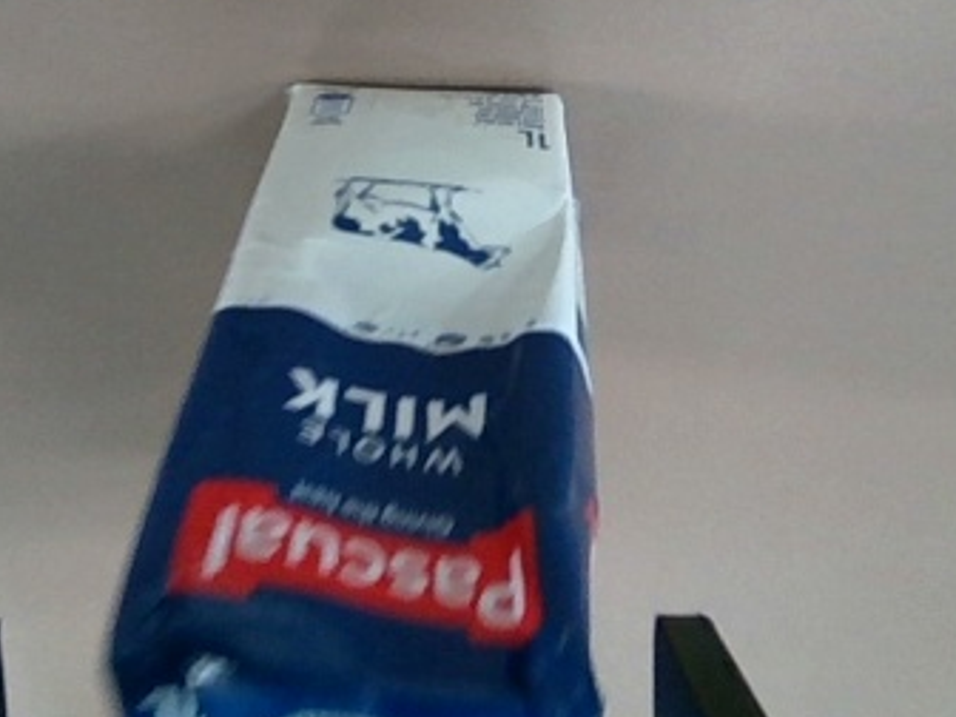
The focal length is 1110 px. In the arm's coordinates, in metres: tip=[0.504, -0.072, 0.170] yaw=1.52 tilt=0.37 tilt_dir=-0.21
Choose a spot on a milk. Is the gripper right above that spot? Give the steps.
Milk: at (396, 490)
Spot straight below the gripper: (330, 635)
Offset right in the image ~ 0.009 m
Offset up in the image ~ 0.008 m
Image right, in the arm's axes = (cos(yaw), sin(yaw)) = (cos(1.52), sin(1.52)) = (0.051, 0.999)
Image up, in the arm's axes = (-sin(yaw), cos(yaw)) = (-0.999, 0.051)
Move = offset right * image right + offset up * image up = 0.009 * (0.051, 0.999) + 0.008 * (-0.999, 0.051) = (-0.008, 0.009) m
Target = tip + move = (0.504, -0.072) + (-0.008, 0.009) = (0.496, -0.063) m
Length of the move = sqrt((-0.008)**2 + 0.009**2) = 0.012 m
Lined up (within 0.02 m)? 0.012 < 0.02, so yes
